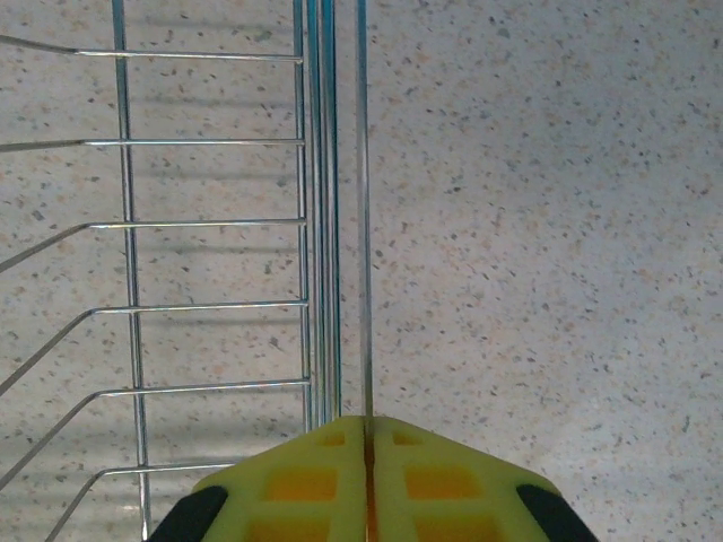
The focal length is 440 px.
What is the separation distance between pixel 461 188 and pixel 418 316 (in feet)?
0.192

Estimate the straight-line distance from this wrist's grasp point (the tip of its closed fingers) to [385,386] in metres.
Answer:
0.103

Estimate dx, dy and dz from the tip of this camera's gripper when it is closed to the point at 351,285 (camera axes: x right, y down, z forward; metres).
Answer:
(-0.006, -0.031, 0.098)

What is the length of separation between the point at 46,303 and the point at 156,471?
3.40 inches

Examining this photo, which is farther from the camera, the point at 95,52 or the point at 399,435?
the point at 95,52

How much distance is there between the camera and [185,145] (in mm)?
184

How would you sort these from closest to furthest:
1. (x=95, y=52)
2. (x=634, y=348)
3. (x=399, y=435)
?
(x=399, y=435) → (x=95, y=52) → (x=634, y=348)

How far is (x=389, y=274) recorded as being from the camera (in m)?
0.191

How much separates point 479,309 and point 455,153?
0.226 feet

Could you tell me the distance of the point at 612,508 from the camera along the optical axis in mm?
203

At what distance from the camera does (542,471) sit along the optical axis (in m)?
0.200

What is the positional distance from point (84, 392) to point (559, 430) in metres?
0.211

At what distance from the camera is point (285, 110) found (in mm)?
185

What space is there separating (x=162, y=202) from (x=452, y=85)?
133 millimetres

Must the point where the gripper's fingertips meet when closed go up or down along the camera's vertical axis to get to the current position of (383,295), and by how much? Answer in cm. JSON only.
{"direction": "up", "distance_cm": 2.6}

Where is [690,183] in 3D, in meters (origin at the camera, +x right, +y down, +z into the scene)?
(0.146, -0.041, 0.195)

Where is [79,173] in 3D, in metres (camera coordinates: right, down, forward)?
(-0.118, -0.043, 0.183)

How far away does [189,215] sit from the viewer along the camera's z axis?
18.6 centimetres

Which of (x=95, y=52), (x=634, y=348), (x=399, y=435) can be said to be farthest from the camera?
(x=634, y=348)

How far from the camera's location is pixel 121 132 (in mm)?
180

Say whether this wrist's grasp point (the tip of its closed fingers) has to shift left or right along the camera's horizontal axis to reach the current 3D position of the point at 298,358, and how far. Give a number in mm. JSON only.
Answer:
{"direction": "left", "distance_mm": 29}

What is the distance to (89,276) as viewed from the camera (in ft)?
0.609

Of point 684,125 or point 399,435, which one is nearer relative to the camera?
point 399,435

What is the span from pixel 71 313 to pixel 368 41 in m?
0.171

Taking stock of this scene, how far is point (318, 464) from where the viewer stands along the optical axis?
7.1cm

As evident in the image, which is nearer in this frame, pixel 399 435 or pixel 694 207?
pixel 399 435

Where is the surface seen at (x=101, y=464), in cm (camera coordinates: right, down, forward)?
(-11.4, 8.3, 19.1)
